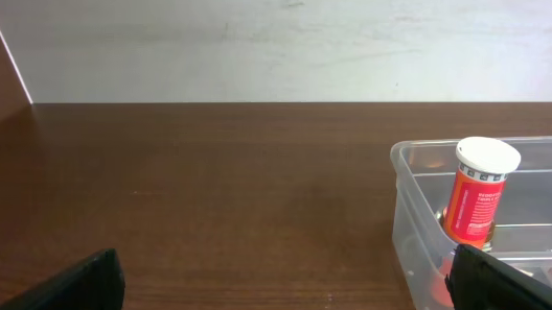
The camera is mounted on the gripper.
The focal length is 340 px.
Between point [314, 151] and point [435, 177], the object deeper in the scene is point [314, 151].
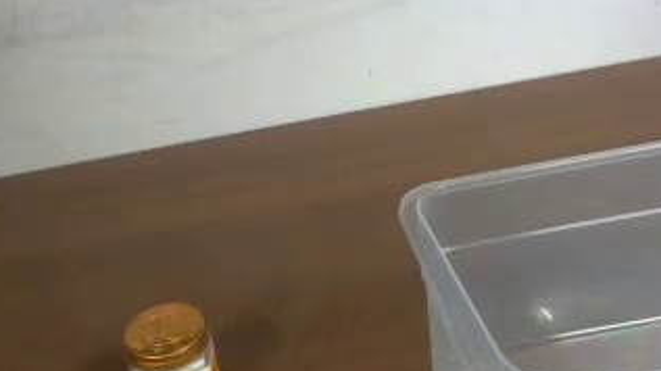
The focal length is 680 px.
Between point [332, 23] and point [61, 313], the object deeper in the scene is point [332, 23].
